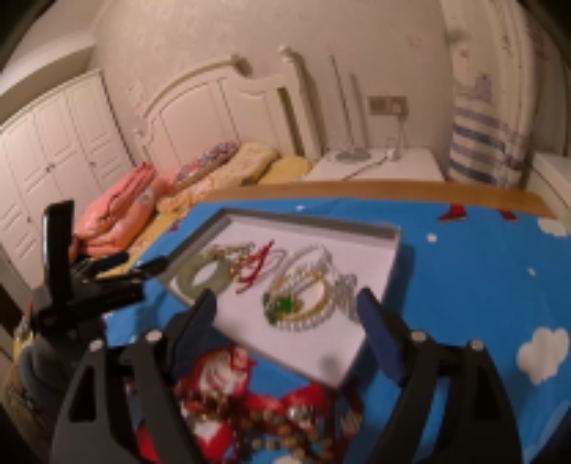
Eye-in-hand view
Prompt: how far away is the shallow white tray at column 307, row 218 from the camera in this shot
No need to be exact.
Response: Approximately 11 inches

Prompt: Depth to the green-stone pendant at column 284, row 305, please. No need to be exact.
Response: Approximately 8 inches

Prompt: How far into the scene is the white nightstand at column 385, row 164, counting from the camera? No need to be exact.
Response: Approximately 29 inches

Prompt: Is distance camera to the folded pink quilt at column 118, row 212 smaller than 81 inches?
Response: Yes

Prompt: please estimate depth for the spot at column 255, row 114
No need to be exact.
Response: Approximately 39 inches

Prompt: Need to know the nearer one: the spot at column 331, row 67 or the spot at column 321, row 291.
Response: The spot at column 321, row 291

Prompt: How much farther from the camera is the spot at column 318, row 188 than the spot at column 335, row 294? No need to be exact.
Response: Approximately 8 inches

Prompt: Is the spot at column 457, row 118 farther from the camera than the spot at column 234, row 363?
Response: Yes

